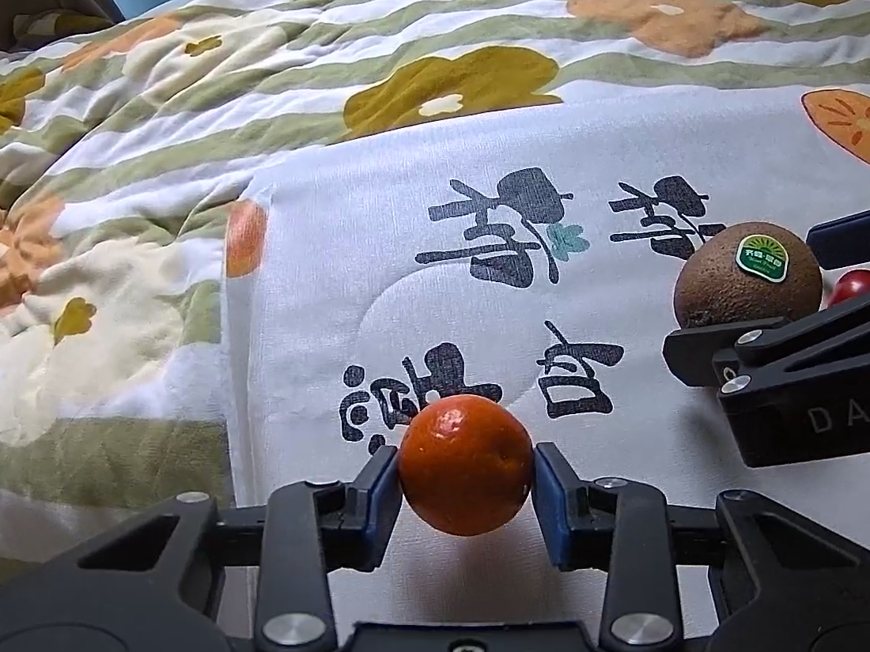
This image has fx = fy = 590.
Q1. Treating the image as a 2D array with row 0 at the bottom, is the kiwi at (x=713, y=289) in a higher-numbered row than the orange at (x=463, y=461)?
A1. Yes

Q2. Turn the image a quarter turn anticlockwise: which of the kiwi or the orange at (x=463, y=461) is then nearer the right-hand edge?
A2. The orange

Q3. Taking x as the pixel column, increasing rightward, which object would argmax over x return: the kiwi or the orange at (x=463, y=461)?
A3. The kiwi

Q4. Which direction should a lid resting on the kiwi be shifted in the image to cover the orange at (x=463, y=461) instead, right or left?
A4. Left

